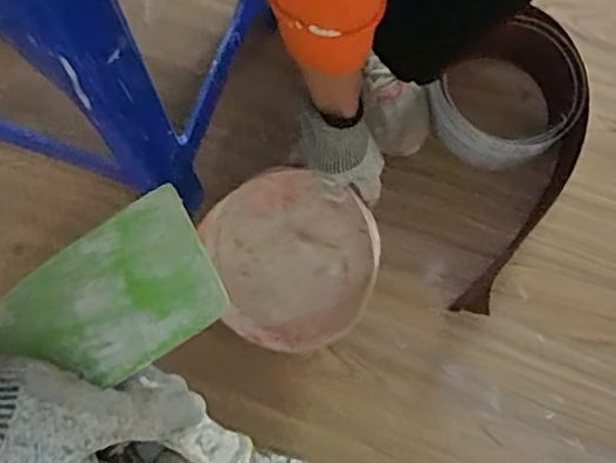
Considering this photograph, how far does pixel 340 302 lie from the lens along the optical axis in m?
0.793

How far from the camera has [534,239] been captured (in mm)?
869

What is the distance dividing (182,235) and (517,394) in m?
0.628

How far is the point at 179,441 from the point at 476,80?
2.350 feet

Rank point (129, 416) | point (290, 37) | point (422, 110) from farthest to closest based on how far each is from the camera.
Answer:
point (422, 110) → point (290, 37) → point (129, 416)

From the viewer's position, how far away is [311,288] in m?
0.796

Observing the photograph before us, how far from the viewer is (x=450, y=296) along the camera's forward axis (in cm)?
85.1

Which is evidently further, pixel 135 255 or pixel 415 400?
pixel 415 400

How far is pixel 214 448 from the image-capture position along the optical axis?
1.248 feet

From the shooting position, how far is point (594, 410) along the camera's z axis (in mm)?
831

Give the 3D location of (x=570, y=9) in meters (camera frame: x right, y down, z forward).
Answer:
(0.400, -0.337, 0.966)

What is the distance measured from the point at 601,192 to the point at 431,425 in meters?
0.390

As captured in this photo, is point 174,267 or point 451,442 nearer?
point 174,267

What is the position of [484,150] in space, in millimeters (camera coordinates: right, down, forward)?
(229, -105, 838)

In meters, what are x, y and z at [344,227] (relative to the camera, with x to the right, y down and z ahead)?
(0.043, -0.005, 0.776)

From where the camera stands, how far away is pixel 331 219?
777mm

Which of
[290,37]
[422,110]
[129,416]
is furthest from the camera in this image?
[422,110]

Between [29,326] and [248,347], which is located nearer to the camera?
[29,326]

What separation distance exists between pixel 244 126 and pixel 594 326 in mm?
541

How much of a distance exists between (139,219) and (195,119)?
448 millimetres

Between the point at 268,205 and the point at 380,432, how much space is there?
31.2 centimetres

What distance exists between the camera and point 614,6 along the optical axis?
0.975 meters

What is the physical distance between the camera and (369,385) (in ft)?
2.746
